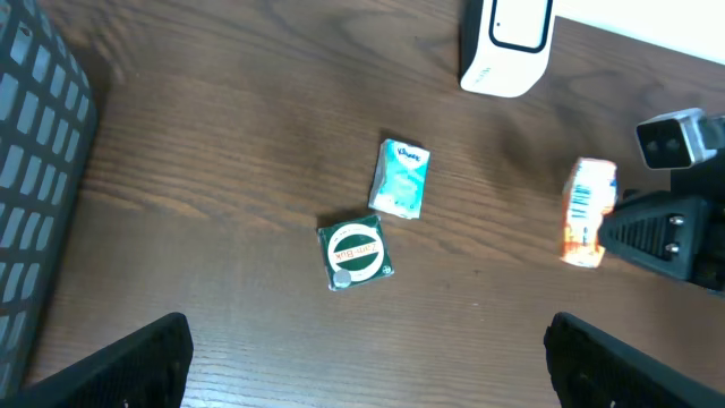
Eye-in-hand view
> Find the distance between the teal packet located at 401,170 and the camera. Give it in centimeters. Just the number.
38.1
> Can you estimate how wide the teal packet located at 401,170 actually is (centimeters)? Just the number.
5.2
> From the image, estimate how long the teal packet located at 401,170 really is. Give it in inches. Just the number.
3.0
